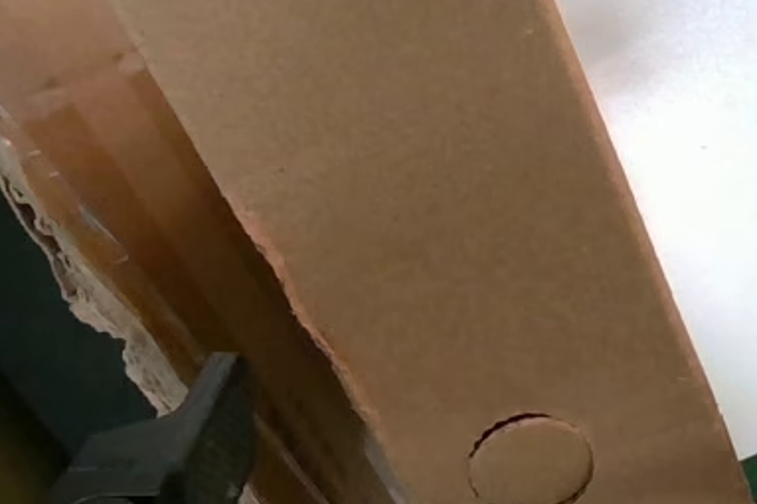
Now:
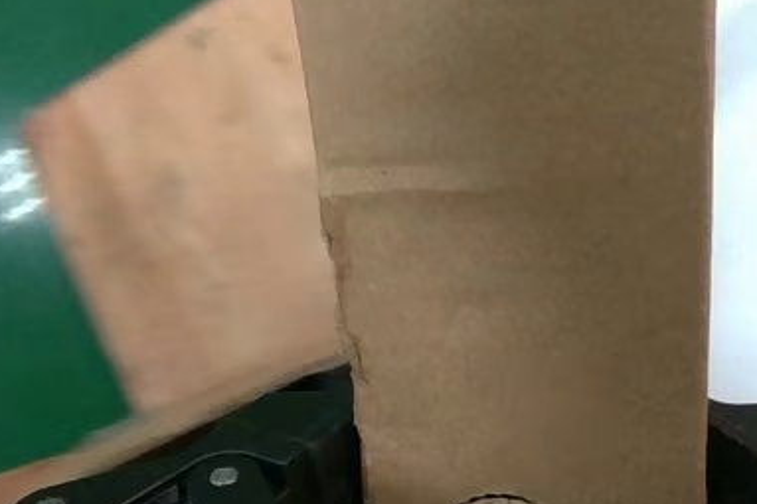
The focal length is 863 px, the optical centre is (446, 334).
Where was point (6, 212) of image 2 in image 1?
out of view
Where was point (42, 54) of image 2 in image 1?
out of view
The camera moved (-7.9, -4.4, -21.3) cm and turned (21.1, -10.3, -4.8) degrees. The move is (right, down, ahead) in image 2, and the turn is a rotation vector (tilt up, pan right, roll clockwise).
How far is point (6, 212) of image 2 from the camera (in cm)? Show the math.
Same point in image 1: out of view, so can't triangulate
Estimated depth ≈ 74.7 cm
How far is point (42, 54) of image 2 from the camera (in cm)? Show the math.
Same point in image 1: out of view, so can't triangulate
Estimated depth ≈ 72.8 cm
